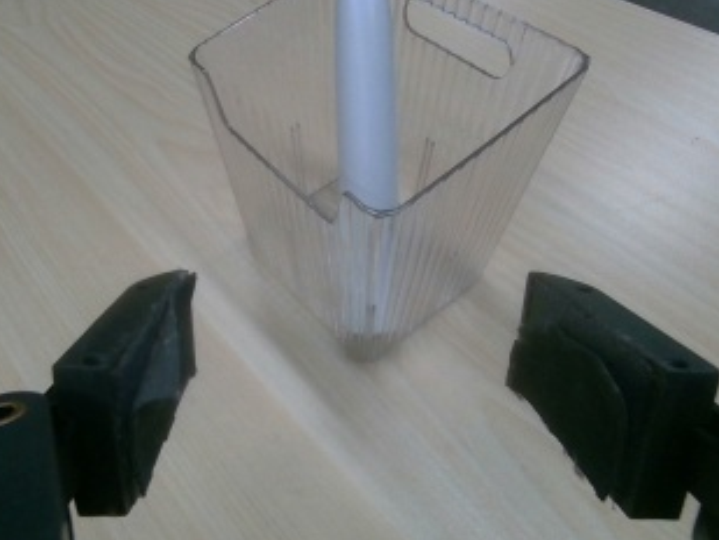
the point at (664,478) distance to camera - 3.0in
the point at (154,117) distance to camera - 12.5in
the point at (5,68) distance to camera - 13.7in
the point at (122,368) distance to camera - 2.5in
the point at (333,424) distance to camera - 8.3in
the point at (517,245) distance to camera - 10.6in
